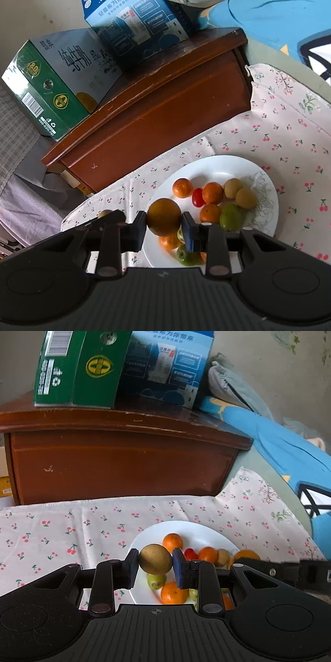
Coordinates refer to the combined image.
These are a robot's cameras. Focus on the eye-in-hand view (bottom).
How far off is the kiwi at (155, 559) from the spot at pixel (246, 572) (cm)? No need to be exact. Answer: ~7 centimetres.
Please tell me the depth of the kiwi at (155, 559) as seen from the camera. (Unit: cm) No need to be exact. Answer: ~14 centimetres.
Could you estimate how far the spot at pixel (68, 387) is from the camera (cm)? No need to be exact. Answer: ~19 centimetres.
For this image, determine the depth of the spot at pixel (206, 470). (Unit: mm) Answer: ~398 millimetres.
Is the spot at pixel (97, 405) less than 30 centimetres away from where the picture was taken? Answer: Yes.
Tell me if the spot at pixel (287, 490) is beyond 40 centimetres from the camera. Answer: No.
